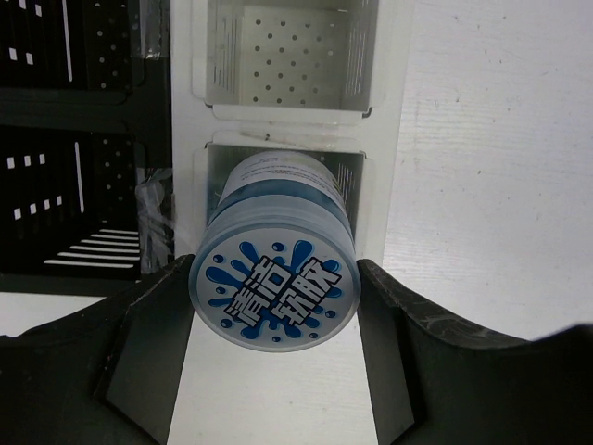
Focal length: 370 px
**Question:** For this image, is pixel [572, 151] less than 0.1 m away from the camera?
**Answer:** Nope.

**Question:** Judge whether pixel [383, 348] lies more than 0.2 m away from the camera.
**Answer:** Nope.

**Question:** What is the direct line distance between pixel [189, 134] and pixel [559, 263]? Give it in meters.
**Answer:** 0.341

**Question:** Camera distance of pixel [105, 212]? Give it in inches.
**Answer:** 11.2

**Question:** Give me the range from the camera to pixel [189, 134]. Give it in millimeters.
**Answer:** 171

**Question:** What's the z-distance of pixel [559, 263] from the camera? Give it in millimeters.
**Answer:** 328

